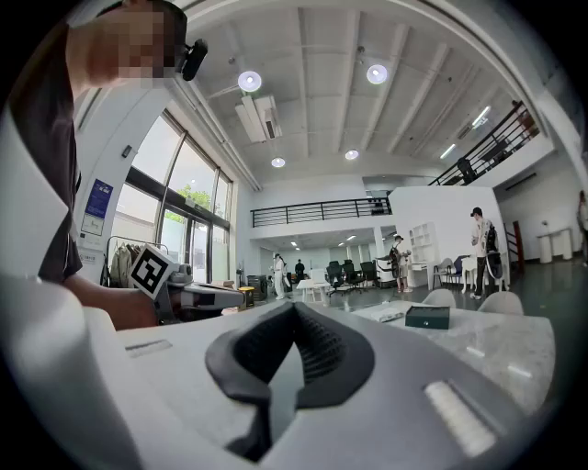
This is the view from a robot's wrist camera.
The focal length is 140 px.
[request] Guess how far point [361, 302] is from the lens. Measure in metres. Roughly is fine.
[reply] 3.30 m from the camera.
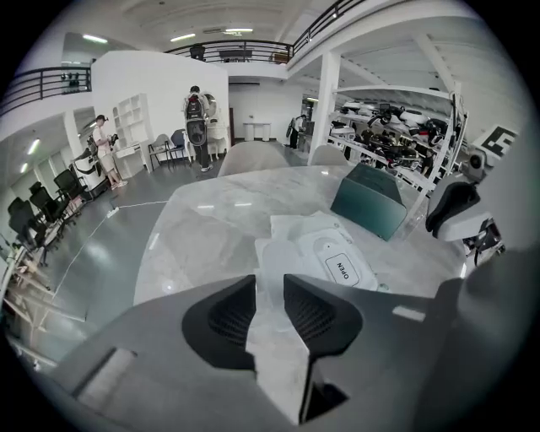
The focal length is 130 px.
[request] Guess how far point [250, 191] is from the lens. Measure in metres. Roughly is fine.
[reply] 0.33 m from the camera.
